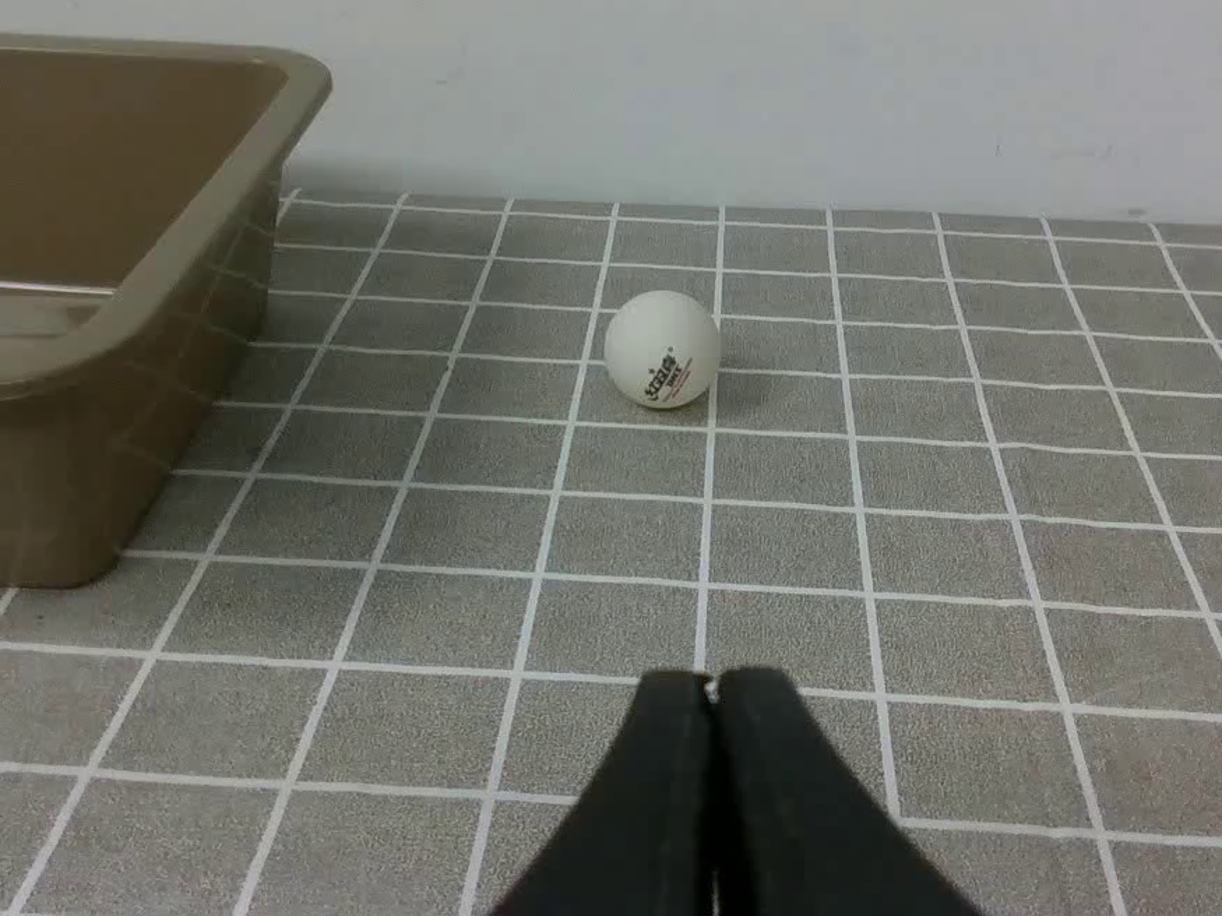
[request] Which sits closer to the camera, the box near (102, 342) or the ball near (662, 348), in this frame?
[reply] the box
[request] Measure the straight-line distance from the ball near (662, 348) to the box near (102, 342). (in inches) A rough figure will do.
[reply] 7 inches
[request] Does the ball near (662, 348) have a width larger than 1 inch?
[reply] yes
